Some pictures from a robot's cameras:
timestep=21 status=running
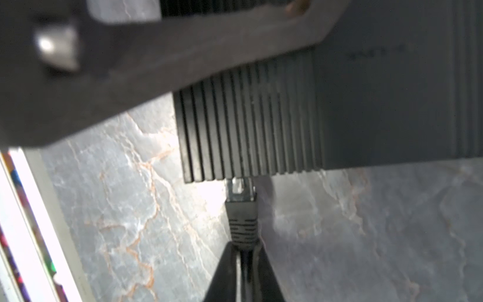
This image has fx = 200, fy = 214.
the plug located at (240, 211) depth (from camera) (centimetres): 8.6
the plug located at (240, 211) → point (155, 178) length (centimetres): 5.2
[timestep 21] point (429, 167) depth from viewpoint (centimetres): 8.6
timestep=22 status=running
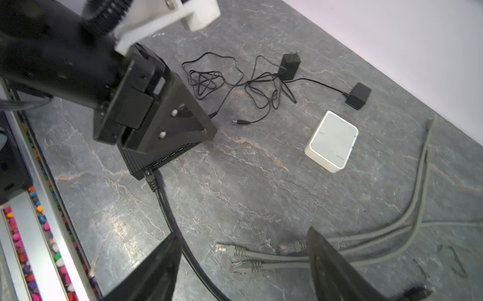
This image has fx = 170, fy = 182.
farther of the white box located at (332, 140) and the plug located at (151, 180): white box
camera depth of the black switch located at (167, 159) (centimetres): 28.2
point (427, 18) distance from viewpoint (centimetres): 37.7
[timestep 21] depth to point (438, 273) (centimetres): 9.2
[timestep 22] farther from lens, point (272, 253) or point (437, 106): point (437, 106)
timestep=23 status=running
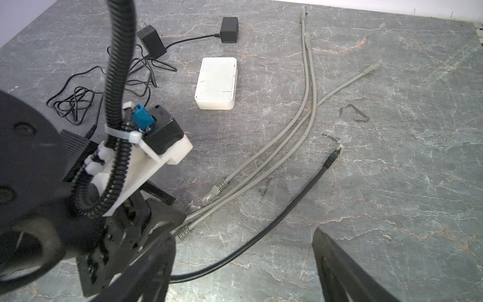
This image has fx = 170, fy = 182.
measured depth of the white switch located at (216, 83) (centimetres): 31.3
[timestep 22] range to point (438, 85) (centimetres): 41.3
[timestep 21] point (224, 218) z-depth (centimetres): 10.5
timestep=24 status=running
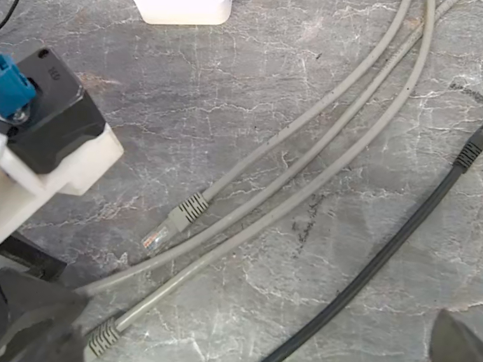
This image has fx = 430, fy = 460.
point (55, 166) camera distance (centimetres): 16.6
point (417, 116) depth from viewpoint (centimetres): 27.2
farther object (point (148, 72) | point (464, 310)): point (148, 72)
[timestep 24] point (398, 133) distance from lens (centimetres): 27.0
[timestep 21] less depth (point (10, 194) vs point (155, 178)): point (155, 178)
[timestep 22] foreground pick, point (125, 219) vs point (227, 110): point (125, 219)
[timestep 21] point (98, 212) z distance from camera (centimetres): 11.9
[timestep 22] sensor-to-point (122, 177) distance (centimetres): 27.0
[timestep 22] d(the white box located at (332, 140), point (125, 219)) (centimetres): 36.2
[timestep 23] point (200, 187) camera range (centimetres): 26.1
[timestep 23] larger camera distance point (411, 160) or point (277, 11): point (277, 11)
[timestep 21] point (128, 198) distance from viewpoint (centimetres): 11.3
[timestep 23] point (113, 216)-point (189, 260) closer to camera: point (113, 216)
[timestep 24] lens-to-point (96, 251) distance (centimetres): 27.0
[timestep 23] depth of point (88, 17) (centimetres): 47.4
